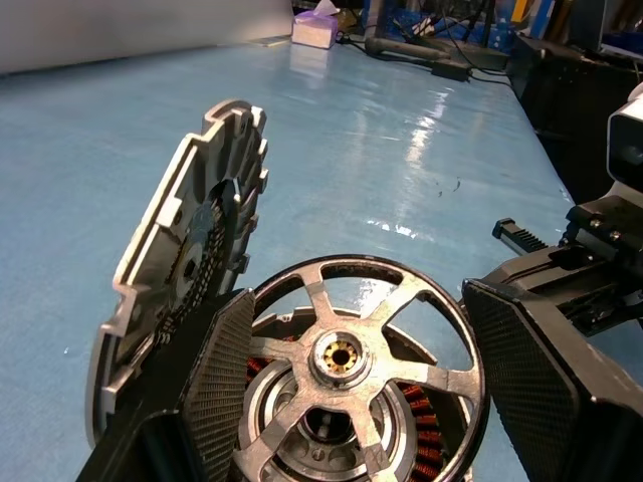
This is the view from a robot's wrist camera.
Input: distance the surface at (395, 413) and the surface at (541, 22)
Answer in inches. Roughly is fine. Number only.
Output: 43
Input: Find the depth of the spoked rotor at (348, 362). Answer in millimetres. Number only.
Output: 99
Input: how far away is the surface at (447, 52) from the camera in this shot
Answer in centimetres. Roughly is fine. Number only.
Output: 82
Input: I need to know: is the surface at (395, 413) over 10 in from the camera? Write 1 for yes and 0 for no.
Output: 0
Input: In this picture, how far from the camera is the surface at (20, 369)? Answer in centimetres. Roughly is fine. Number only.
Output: 16
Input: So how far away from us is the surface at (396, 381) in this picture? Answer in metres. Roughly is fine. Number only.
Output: 0.10
